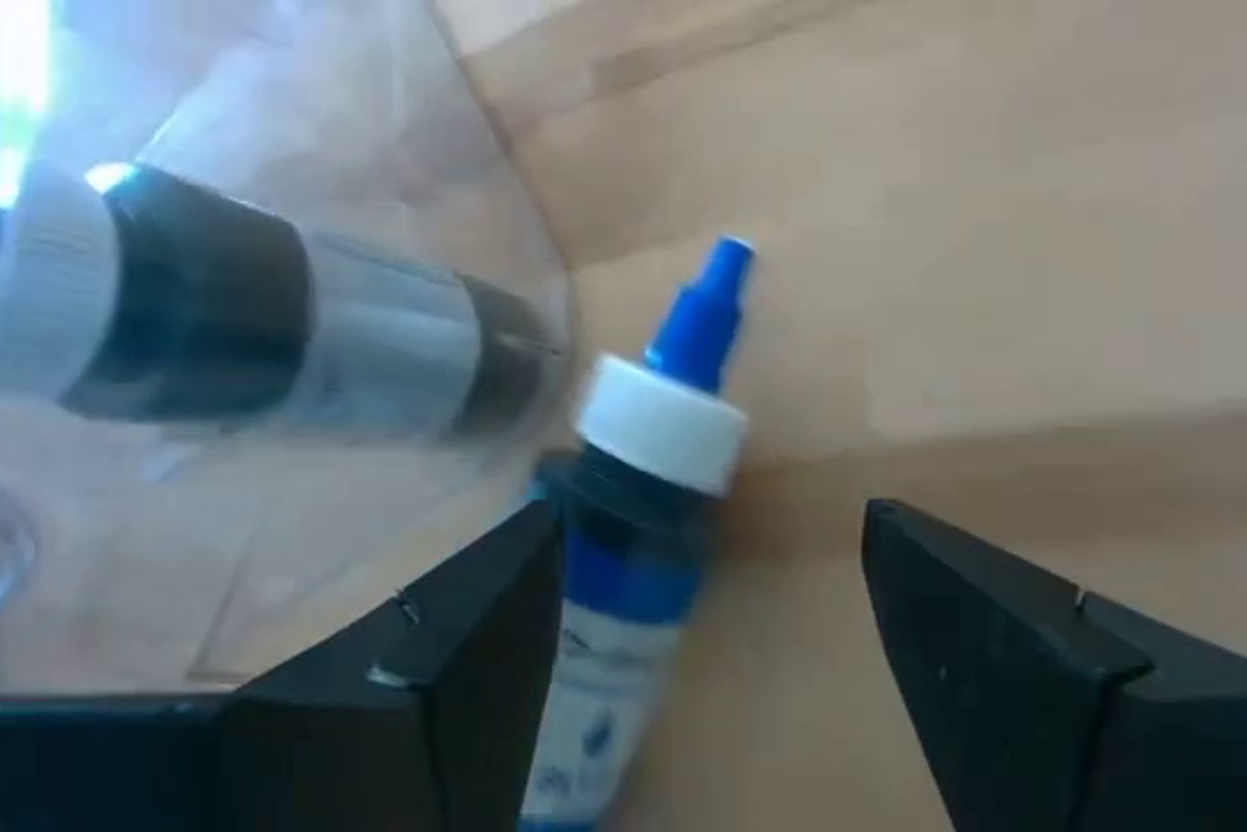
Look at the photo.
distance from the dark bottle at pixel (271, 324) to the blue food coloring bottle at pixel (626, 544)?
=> approx. 62 mm
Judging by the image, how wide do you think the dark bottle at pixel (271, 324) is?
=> approx. 32 mm
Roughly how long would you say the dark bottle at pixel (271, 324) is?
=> approx. 90 mm
